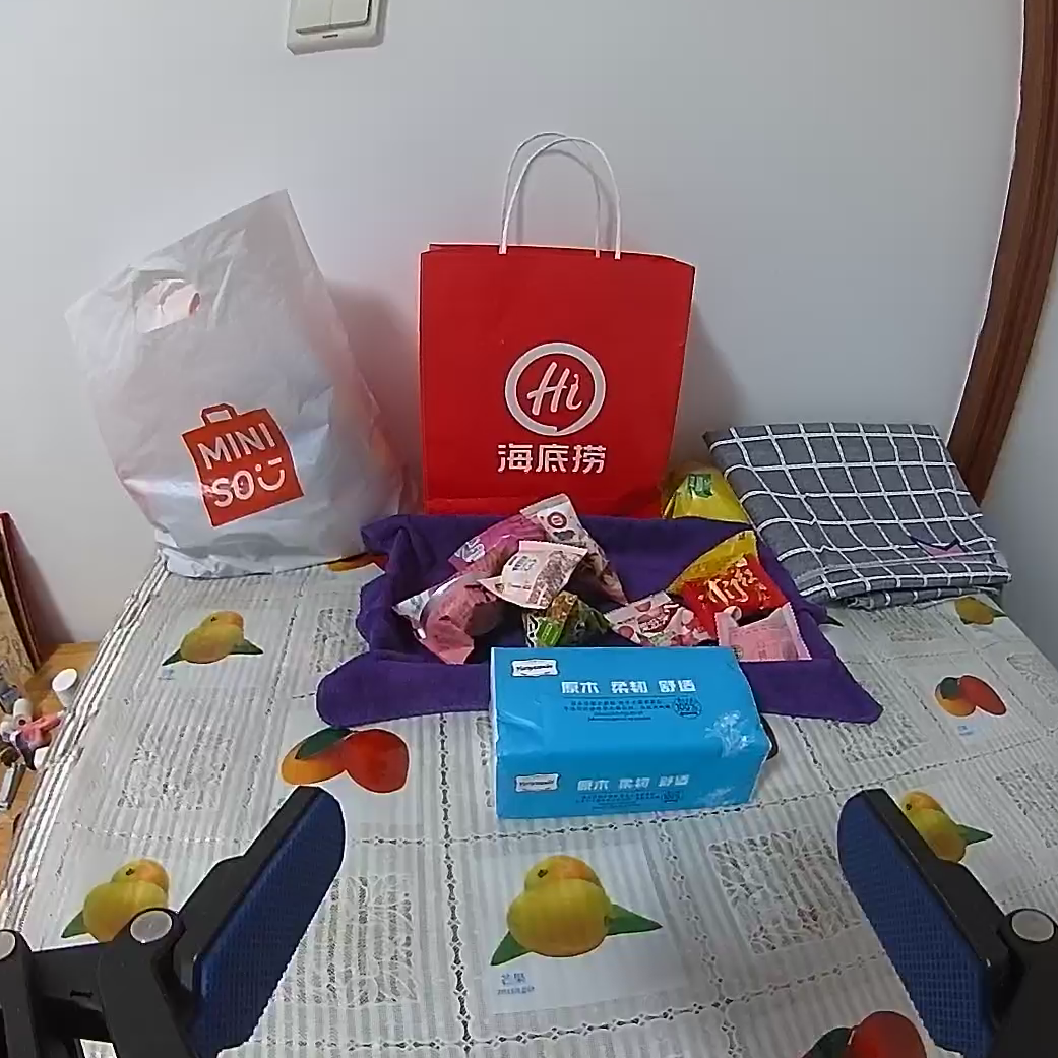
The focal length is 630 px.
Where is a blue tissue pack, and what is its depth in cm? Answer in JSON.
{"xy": [599, 731], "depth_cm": 33.1}
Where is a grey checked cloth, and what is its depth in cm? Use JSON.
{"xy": [864, 511], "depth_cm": 63.2}
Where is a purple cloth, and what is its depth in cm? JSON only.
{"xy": [395, 681], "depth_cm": 38.6}
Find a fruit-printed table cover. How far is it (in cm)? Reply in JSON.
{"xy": [621, 1024], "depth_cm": 25.0}
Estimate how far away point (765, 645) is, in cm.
44.1
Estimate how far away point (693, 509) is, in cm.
60.2
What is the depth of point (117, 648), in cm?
41.0
